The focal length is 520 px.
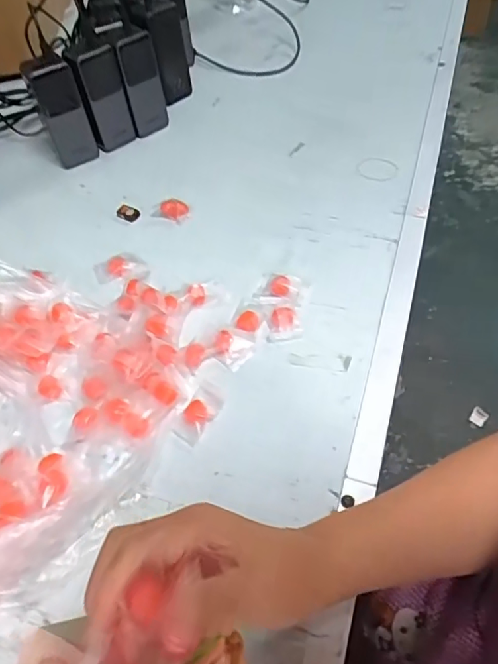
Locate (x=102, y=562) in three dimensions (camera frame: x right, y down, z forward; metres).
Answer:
(-0.071, 0.111, 0.251)

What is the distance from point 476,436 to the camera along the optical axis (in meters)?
1.105

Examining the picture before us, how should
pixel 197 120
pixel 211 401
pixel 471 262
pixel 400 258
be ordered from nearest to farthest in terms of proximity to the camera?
pixel 211 401
pixel 400 258
pixel 197 120
pixel 471 262

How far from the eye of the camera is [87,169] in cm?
71.0

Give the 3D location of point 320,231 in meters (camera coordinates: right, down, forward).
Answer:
(0.082, -0.114, 0.590)

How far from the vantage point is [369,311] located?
20.33 inches

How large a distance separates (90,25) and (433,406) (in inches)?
38.49

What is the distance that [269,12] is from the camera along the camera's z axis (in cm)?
92.4

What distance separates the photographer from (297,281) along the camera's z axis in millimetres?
523

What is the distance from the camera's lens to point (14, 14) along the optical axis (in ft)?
2.874

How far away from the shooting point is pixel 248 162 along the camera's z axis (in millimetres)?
711

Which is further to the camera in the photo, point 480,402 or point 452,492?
point 480,402

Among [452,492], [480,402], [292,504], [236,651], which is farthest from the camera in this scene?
[480,402]

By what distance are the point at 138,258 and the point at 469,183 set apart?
1526 mm

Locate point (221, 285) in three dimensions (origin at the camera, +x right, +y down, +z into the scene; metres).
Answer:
(-0.028, -0.048, 0.538)

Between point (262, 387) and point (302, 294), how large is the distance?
0.372 ft

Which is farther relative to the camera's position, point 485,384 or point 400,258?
point 485,384

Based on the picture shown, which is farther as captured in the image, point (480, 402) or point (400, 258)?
point (480, 402)

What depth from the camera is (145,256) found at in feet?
1.941

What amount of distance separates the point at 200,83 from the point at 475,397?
874 mm

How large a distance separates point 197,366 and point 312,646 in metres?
0.237

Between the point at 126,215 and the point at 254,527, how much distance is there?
46.0cm

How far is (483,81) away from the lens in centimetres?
237.3
